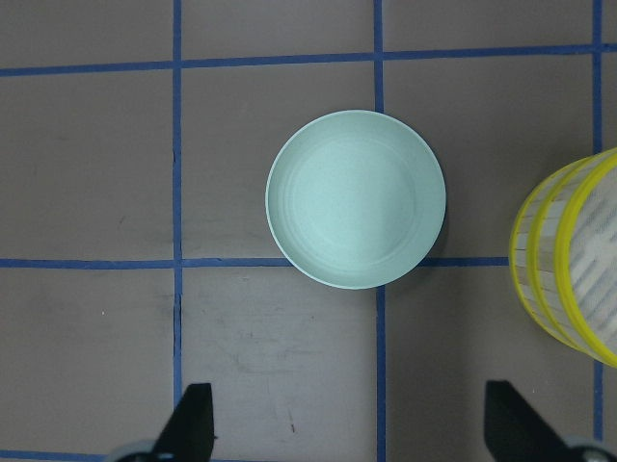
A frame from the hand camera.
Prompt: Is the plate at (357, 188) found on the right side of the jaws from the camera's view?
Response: Yes.

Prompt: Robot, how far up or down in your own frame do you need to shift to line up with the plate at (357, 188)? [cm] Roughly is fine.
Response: 7 up

